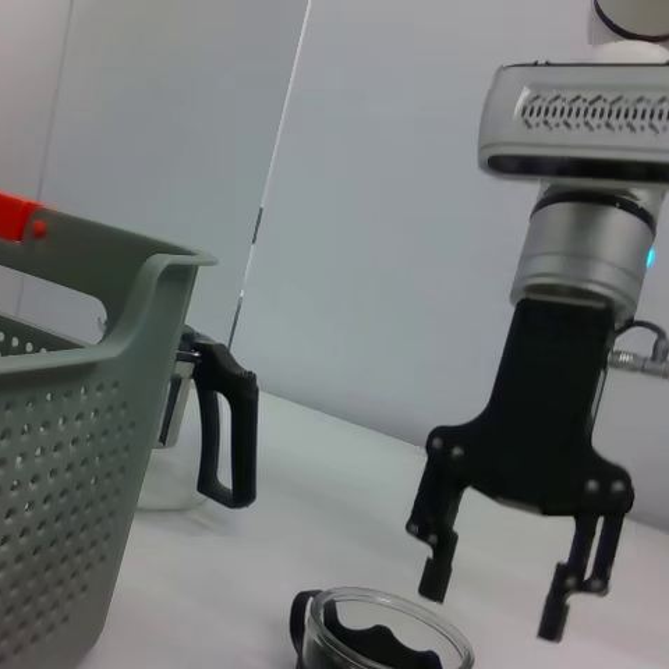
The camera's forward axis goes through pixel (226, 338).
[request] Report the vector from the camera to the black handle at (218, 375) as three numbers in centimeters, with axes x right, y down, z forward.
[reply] (-0.6, 2.3, 55.8)
